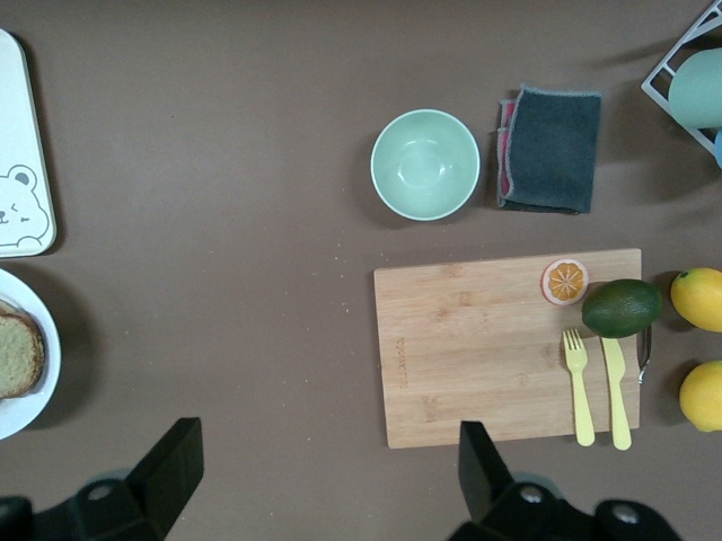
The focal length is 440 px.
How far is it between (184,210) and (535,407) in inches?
20.00

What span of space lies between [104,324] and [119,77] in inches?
12.05

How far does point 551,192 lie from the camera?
1.645ft

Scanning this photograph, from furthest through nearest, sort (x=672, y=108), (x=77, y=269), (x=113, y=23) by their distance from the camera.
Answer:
(x=77, y=269) > (x=113, y=23) > (x=672, y=108)

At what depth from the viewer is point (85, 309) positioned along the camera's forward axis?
557 mm

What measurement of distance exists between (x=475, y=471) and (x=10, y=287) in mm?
611

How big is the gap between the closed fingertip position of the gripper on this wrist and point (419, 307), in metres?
0.384

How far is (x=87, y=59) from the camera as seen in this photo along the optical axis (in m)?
0.512

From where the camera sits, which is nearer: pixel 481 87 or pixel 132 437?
pixel 481 87

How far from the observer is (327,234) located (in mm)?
539

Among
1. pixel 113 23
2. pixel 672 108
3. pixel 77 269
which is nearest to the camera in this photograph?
pixel 672 108

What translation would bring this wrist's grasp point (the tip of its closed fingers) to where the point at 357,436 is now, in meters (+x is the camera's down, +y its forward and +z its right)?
(0.158, 0.414, 0.002)

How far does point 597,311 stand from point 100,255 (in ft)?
1.975

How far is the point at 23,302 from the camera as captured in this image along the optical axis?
0.528 meters

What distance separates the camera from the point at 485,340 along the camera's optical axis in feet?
1.786

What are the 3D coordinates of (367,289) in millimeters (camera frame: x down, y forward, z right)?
(21, 548, 4)

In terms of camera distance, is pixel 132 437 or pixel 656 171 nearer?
pixel 656 171

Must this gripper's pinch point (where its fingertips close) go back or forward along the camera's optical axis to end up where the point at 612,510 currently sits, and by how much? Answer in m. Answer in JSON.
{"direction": "back", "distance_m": 0.066}

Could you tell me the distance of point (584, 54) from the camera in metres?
0.506

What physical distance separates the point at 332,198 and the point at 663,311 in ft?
1.448

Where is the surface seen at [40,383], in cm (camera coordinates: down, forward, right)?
(13.9, 53.8, -40.3)

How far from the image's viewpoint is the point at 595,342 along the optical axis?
54.3 centimetres

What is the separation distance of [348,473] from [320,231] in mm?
327

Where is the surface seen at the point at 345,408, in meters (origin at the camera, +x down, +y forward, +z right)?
(0.179, 0.572, -0.024)

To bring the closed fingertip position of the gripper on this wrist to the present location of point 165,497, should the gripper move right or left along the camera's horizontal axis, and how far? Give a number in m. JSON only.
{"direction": "left", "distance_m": 0.045}

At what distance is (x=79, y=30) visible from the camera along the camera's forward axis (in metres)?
0.508
